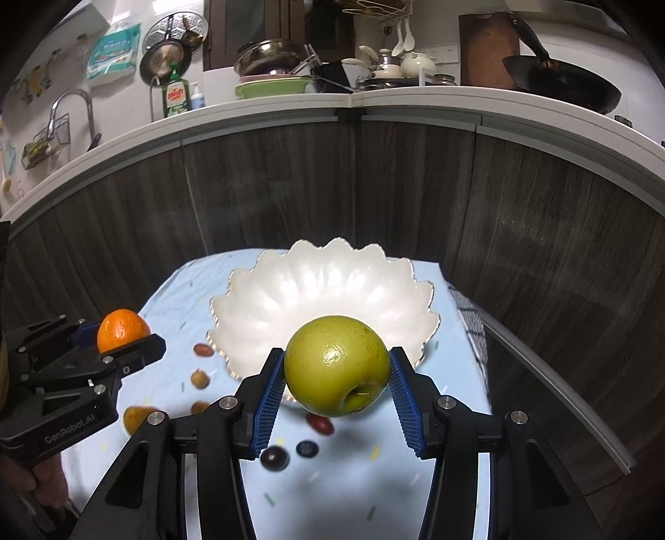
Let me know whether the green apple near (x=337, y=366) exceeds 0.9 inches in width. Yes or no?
yes
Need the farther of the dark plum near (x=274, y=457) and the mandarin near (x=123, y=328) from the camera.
the dark plum
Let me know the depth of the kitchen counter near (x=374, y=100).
roughly 18.1 inches
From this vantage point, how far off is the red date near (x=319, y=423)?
roughly 9.2 inches
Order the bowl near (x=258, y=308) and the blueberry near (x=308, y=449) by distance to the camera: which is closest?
the blueberry
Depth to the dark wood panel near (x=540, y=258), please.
roughly 11.4 inches
